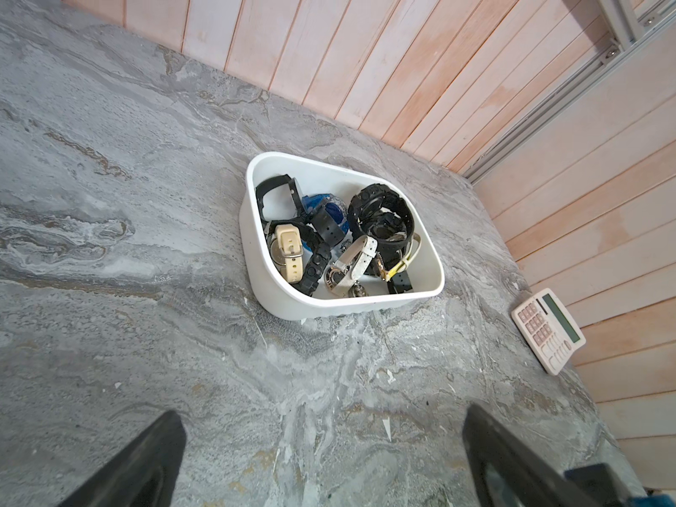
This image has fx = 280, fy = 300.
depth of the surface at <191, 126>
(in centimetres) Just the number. 33.1
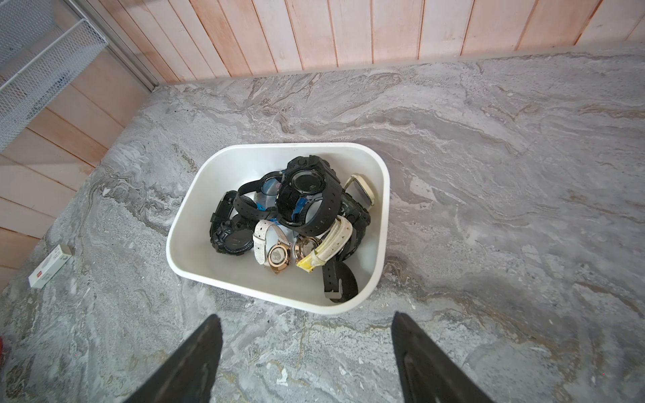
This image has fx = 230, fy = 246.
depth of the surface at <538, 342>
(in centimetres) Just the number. 18.7
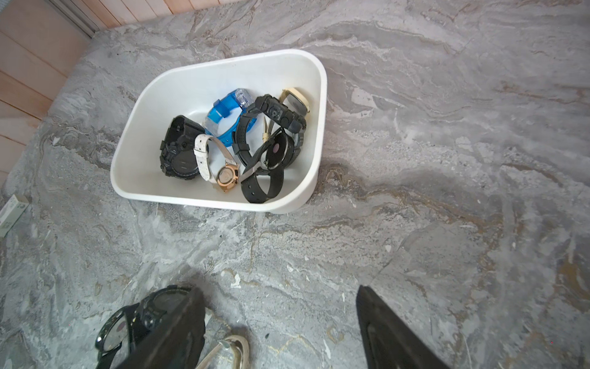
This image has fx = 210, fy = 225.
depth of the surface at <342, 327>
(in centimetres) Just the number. 18.3
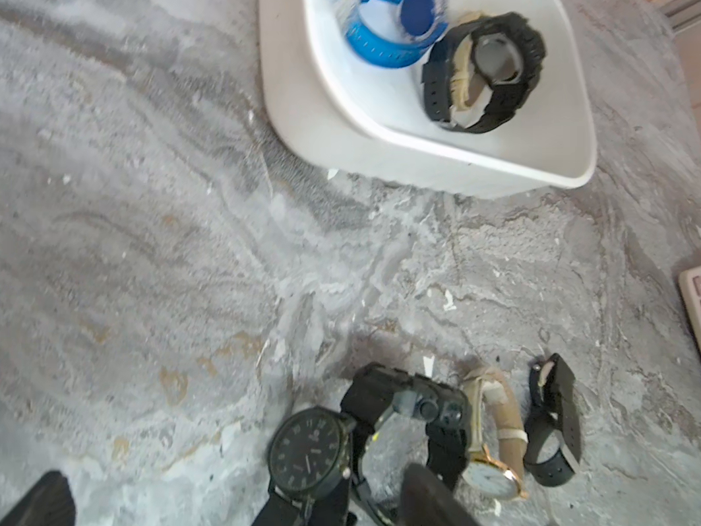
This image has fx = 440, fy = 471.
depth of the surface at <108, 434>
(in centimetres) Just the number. 17.2
